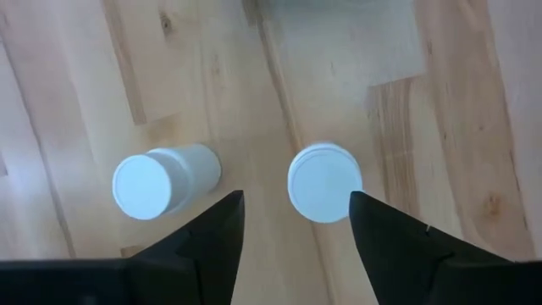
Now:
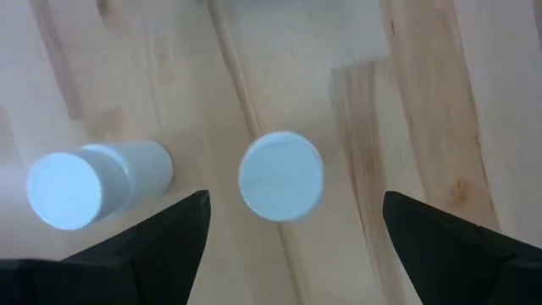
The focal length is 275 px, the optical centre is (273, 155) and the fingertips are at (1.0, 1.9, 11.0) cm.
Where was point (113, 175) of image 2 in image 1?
[178, 176]
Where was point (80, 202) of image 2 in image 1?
[152, 197]
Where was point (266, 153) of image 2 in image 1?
[312, 163]
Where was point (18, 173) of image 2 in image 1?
[91, 169]
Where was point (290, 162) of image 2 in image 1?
[333, 171]
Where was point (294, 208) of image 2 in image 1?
[334, 213]
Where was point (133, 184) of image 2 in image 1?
[191, 183]
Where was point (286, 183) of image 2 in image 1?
[329, 190]
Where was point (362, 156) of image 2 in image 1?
[396, 166]
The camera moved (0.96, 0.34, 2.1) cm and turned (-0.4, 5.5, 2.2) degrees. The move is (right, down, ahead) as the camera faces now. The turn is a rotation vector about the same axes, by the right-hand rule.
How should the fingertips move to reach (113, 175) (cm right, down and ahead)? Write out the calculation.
Match in image 1: (178, 176)
Lens distortion: small
With the camera's turn undone = (178, 176) rotated by (0.4, -5.5, -2.2) degrees = (148, 179)
Parallax in x = 148 - 113 = 35 px
Pixels from centre = 148 - 273 = -125 px
Depth = (focal length * move right - pixels from centre * move ahead) / parallax = (275 * 0.96 - (-125) * 2.1) / 35 = (264 - (-262.5)) / 35 = 526.5 / 35 = 15.0 cm
Right of the camera = (x - centre x) * depth / focal length = (113 - 273) * 15.0 / 275 = -8.7 cm
Down from the camera = (y - centre y) * depth / focal length = (175 - 155) * 15.0 / 275 = 1.1 cm
Offset = (right, down, depth) - fingertips = (-8.7, 1.1, 15.0) - (1.0, 1.9, 11.0) = (-9.7, -0.8, 4.0) cm
Between the fingers? no
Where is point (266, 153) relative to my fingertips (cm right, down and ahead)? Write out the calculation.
Match in image 1: (312, 163)
Lens distortion: small
With the camera's turn undone = (312, 163) rotated by (0.4, -5.5, -2.2) degrees = (286, 160)
Parallax in x = 286 - 266 = 20 px
Pixels from centre = 286 - 273 = 13 px
Depth = (focal length * move right - pixels from centre * move ahead) / parallax = (275 * 0.96 - 13 * 2.1) / 20 = (264 - 27.3) / 20 = 236.7 / 20 = 11.8 cm
Right of the camera = (x - centre x) * depth / focal length = (266 - 273) * 11.8 / 275 = -0.3 cm
Down from the camera = (y - centre y) * depth / focal length = (153 - 155) * 11.8 / 275 = -0.1 cm
Offset = (right, down, depth) - fingertips = (-0.3, -0.1, 11.8) - (1.0, 1.9, 11.0) = (-1.3, -2.0, 0.8) cm
Between the fingers? maybe
